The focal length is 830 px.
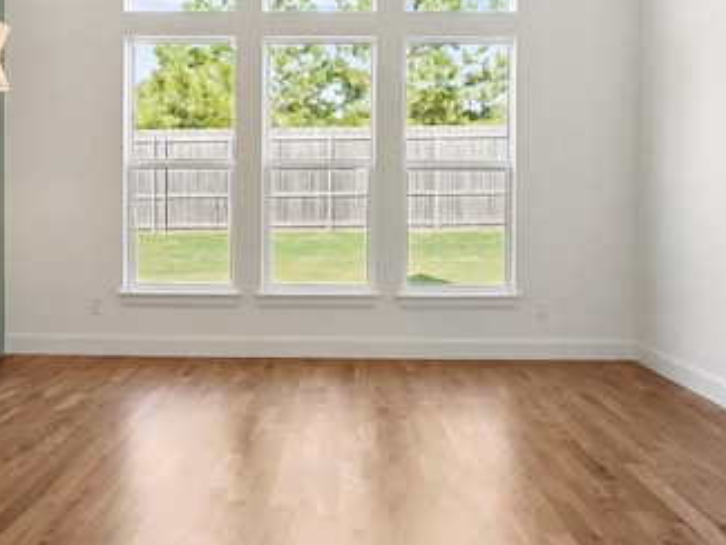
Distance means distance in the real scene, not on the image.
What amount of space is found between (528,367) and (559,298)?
0.59m

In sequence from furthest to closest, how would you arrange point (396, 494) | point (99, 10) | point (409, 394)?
point (99, 10) > point (409, 394) > point (396, 494)

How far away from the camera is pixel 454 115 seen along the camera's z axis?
5.97m

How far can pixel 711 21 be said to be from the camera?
187 inches

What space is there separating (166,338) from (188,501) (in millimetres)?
3037

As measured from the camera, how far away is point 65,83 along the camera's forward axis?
5760mm

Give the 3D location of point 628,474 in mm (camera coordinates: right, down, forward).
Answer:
(1062, 804, 3409)

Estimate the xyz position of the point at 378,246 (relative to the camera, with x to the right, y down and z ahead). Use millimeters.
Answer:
(109, -190, 5937)

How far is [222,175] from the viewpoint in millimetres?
5954

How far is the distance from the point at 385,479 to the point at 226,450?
0.77 meters

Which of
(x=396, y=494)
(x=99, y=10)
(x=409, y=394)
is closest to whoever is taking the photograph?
(x=396, y=494)

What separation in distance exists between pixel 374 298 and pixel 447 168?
3.53ft

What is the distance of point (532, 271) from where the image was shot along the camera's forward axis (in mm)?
5940

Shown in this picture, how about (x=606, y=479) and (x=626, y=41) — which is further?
(x=626, y=41)

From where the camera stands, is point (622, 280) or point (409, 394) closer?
point (409, 394)

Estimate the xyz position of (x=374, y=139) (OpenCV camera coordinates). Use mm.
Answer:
(78, -963, 5921)

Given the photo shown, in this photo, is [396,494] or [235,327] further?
[235,327]

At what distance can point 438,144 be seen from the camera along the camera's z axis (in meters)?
5.97

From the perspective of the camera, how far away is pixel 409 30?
19.2ft

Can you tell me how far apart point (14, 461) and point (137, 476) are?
1.94 feet

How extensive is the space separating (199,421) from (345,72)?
290 cm

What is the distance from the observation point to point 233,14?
19.1ft

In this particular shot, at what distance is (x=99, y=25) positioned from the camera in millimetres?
5745
